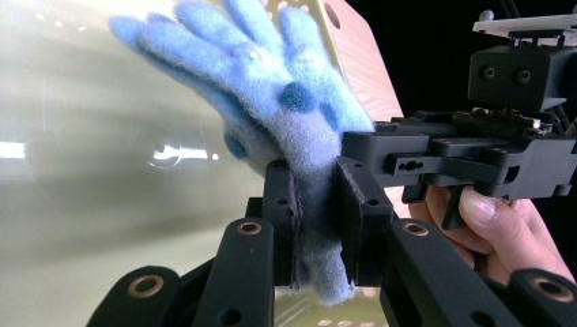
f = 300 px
Question: Report the depth value at point (520, 98).
Answer: 159 millimetres or so.

Question: Depth reading at point (349, 64)?
Answer: Approximately 493 millimetres.

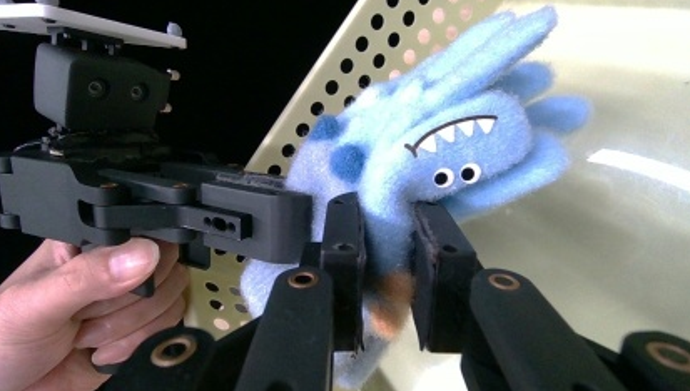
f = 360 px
Question: Report the depth value at point (86, 71).
Answer: 154 millimetres or so.

Question: Depth reading at point (453, 346)?
Answer: Approximately 76 millimetres.

